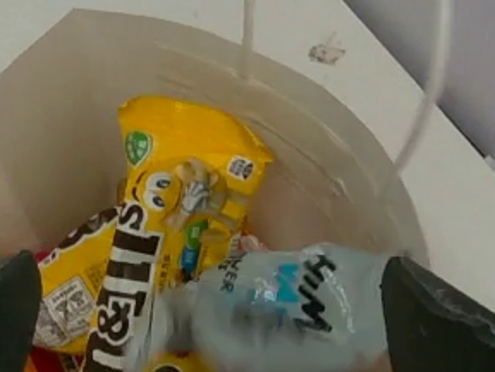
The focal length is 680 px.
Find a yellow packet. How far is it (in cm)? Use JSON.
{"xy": [71, 269], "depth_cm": 27.7}
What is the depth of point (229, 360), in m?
0.245
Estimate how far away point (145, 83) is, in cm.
27.7
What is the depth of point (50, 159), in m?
0.283
